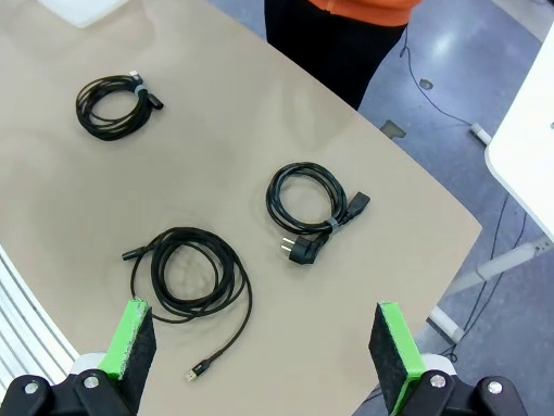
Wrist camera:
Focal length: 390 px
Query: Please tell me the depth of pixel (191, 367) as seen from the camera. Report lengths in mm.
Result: 484 mm
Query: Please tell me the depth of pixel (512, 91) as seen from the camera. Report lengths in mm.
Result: 2082 mm
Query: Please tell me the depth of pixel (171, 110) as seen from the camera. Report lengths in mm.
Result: 631 mm
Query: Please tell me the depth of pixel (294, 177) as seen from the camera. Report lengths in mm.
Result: 616 mm
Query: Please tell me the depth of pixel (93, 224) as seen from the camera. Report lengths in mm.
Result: 536 mm
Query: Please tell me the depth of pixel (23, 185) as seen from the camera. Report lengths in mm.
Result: 539 mm
